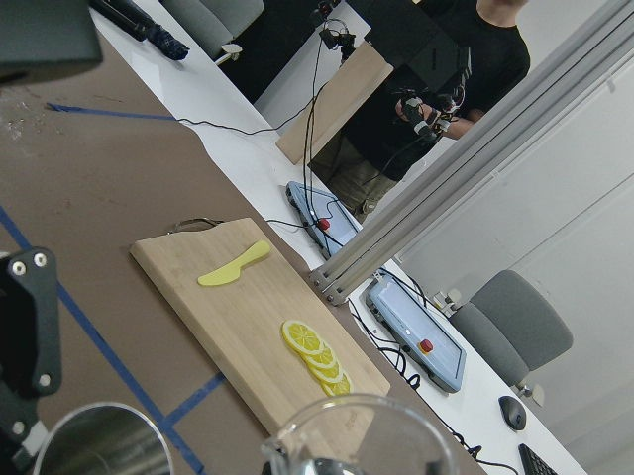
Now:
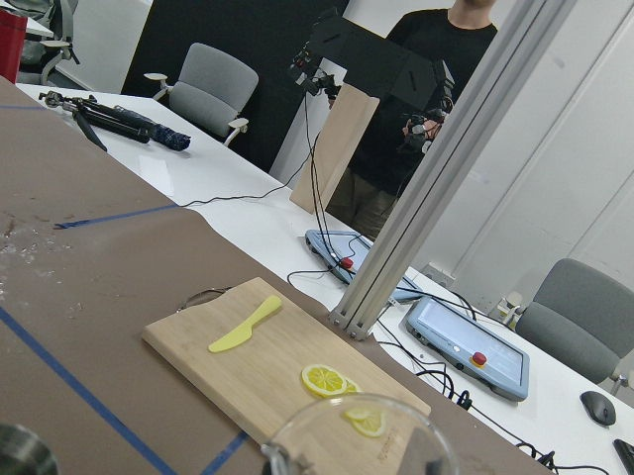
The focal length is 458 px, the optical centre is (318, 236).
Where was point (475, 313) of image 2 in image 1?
[426, 301]
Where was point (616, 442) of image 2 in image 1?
[521, 446]
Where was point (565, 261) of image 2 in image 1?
[508, 272]
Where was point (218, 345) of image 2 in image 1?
[207, 279]
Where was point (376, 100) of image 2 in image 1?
[391, 68]
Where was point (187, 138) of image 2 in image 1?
[186, 49]
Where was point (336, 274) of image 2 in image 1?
[310, 232]
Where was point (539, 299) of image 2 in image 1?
[475, 301]
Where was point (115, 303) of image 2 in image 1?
[104, 208]
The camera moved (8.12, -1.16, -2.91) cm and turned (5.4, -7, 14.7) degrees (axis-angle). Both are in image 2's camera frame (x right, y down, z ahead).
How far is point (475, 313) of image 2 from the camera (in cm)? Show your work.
Match in image 1: (426, 301)
Lens distortion: small
Corrected for the turn = (426, 301) rotated by (-5.4, 7, -14.7) degrees = (508, 310)
Disparity in x = 508 - 475 = 33 px
Pixels from centre = 508 - 318 = 190 px
Depth = (focal length × move right - pixels from centre × move ahead) / disparity = (458 × 8.12 - 190 × (-2.91)) / 33 = (3718.96 - (-552.9)) / 33 = 4271.86 / 33 = 129.5 cm
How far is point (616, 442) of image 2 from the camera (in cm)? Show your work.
Match in image 1: (521, 446)
Lens distortion: small
Corrected for the turn = (521, 446) rotated by (-5.4, 7, -14.7) degrees = (663, 444)
Disparity in x = 663 - 616 = 47 px
Pixels from centre = 663 - 318 = 345 px
Depth = (focal length × move right - pixels from centre × move ahead) / disparity = (458 × 8.12 - 345 × (-2.91)) / 47 = (3718.96 - (-1003.95)) / 47 = 4722.91 / 47 = 100.5 cm
